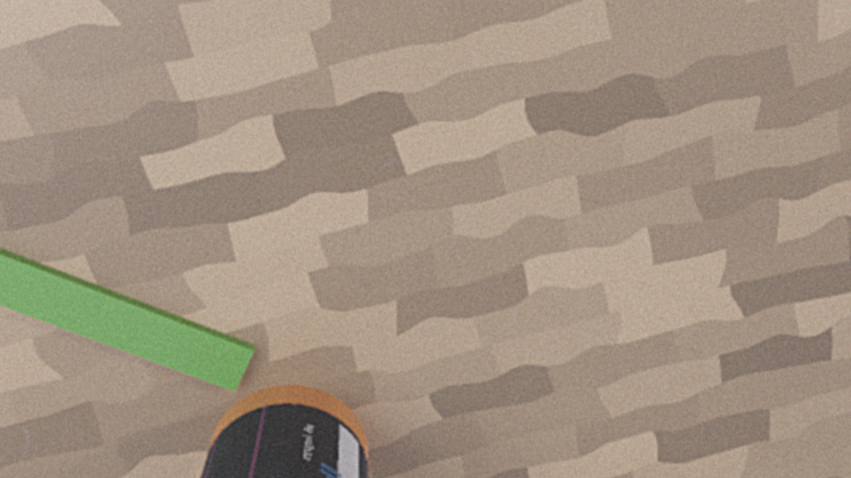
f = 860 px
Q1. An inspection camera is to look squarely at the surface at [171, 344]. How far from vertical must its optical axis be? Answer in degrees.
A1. 0

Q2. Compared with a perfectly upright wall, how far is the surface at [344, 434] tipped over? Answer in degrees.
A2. 0

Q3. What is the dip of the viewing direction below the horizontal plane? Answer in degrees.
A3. 70

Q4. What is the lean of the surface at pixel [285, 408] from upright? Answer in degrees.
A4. 0

